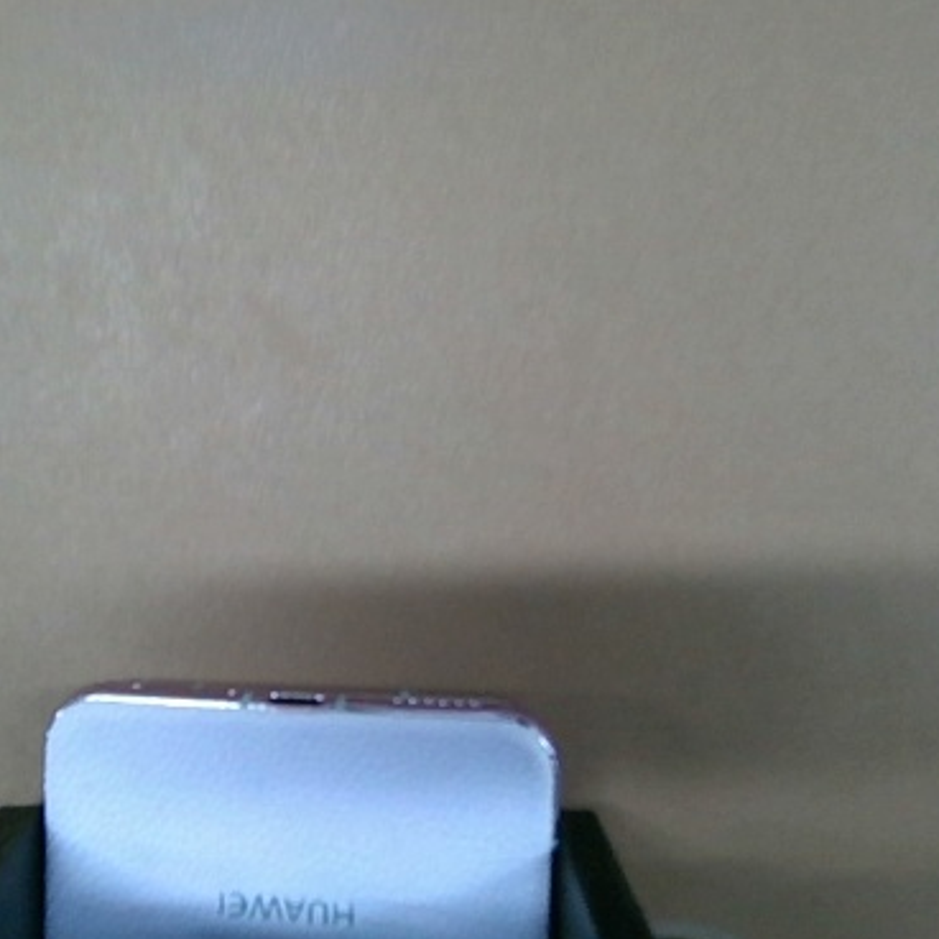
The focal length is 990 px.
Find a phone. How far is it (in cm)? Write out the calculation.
Pixel: (299, 879)
Opposite edges: (46, 888), (548, 892)
Size in pixels = sqrt((548 - 46)**2 + (892 - 888)**2) = 502 px
True size ~ 7.0 cm
Depth = focal length * true size / size in pixels = 990 * 7.0 / 502 = 13.8 cm
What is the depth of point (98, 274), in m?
0.157
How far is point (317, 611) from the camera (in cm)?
15.6
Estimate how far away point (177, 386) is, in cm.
15.6
